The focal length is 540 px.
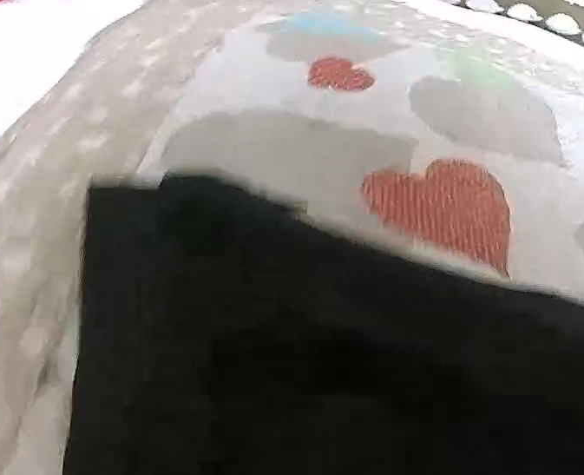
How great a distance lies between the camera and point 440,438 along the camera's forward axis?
0.182m

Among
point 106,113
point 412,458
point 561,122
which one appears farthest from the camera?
point 561,122

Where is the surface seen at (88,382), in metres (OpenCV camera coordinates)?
(-0.076, 0.052, 0.184)

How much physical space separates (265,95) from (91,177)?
0.419ft

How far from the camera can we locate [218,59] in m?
0.370

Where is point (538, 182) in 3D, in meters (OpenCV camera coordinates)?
(0.164, -0.042, 0.335)

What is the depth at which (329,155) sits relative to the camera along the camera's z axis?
0.316m

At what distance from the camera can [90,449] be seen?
166 millimetres

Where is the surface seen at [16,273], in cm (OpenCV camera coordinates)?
(-12.9, 1.2, 22.8)

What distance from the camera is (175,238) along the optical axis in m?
0.237

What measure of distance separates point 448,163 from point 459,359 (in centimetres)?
16.2

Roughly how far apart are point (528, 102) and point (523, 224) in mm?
156

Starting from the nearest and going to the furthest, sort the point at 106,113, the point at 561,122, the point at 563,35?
the point at 106,113
the point at 561,122
the point at 563,35

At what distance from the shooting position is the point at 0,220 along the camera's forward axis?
250 mm

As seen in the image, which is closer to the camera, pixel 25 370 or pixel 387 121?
pixel 25 370

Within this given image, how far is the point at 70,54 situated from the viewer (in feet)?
1.193

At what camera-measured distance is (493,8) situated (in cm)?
54.8

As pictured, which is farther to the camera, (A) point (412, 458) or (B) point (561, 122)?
(B) point (561, 122)

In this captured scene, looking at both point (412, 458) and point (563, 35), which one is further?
point (563, 35)

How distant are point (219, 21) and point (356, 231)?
0.253 metres

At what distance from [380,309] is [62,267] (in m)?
0.146

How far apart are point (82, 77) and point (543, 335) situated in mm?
325

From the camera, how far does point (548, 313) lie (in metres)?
0.230
